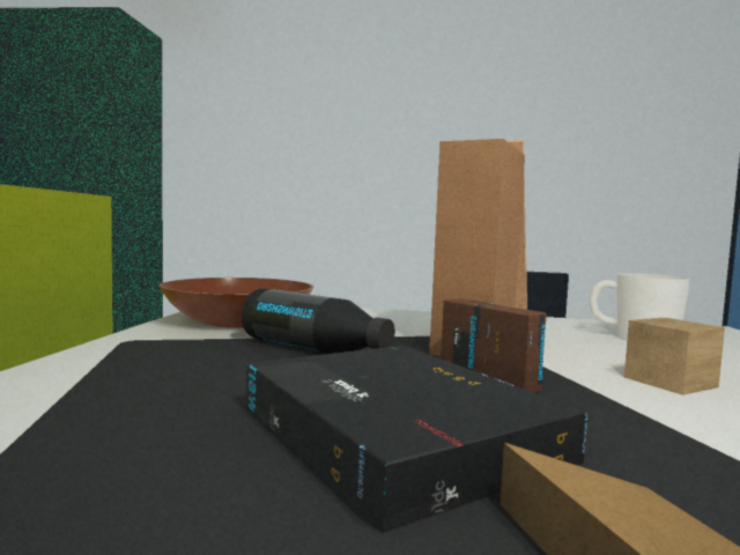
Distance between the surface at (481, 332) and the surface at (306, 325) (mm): 167
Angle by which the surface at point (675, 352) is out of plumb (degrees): 0
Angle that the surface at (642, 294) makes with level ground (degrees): 86
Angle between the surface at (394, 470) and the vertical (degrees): 1
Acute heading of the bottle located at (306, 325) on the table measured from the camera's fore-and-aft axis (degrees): 56
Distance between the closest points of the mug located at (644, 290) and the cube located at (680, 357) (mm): 129
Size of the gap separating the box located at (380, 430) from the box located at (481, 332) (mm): 52
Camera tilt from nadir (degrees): 85
